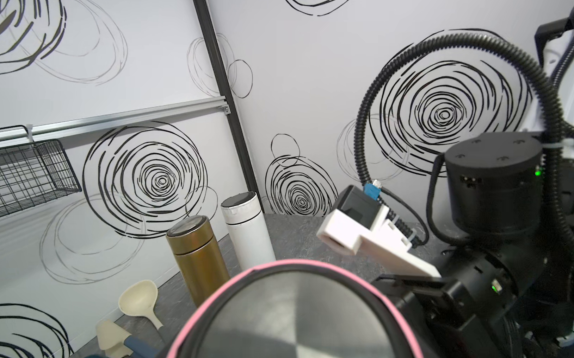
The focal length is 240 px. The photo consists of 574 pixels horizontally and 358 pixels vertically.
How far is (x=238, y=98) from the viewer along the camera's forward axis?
0.871 meters

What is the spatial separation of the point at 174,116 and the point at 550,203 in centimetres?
80.8

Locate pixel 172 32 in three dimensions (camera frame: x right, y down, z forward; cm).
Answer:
(-35.0, -42.2, 74.0)

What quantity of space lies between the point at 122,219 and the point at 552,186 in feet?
2.556

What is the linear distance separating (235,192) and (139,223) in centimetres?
33.3

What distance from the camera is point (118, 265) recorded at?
619 millimetres

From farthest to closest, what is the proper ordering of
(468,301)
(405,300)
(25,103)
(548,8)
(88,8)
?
(88,8) → (25,103) → (548,8) → (405,300) → (468,301)

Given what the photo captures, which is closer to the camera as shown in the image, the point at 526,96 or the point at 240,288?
the point at 240,288

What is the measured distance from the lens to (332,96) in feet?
2.196

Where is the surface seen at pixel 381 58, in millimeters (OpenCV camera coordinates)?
(234, -278, 568)

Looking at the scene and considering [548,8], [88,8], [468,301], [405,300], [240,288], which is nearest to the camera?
[240,288]

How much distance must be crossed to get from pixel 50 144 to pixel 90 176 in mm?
97

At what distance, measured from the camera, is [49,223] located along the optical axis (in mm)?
529

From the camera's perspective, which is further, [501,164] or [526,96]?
[526,96]

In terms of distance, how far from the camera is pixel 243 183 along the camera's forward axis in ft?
3.104

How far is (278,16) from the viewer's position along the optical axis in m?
0.677

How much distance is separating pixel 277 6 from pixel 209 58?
30.6 cm

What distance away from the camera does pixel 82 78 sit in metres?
0.569

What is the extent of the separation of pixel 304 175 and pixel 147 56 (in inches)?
22.47

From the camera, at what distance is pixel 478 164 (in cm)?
16.0

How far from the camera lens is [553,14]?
0.397 meters

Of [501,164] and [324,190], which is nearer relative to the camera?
[501,164]

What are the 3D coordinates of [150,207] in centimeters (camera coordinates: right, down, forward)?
(-38.3, 7.5, 68.4)
